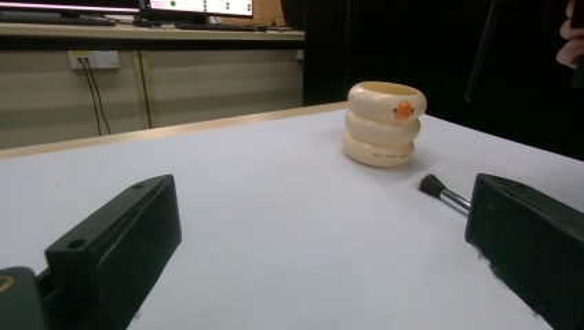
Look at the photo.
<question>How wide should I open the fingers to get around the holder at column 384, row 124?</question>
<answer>~9.8cm.</answer>
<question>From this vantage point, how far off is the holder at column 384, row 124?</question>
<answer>~37.6cm.</answer>
